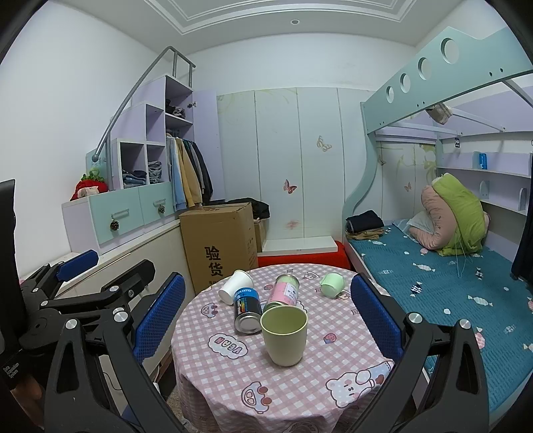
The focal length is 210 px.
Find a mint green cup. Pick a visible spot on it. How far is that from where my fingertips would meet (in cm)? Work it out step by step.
Where the fingertips would meet: pixel (267, 273), depth ≈ 12.9 cm
Mint green cup: pixel (331, 284), depth ≈ 49.7 cm
Ahead = object depth − fingertip depth = 49.7 − 12.9 = 36.8 cm
Right of the fingertips ≈ 17.1 cm
Down from the fingertips ≈ 13.9 cm
Distance = √(ahead² + right² + down²) = √(36.8² + 17.1² + 13.9²) = 42.9 cm
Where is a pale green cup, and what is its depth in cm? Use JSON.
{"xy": [284, 335], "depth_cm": 27.6}
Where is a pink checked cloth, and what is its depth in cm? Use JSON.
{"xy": [233, 366], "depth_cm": 31.3}
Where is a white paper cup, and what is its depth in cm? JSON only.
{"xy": [236, 286], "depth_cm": 53.3}
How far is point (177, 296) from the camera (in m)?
0.099
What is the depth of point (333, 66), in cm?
158.3
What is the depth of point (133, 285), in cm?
11.2
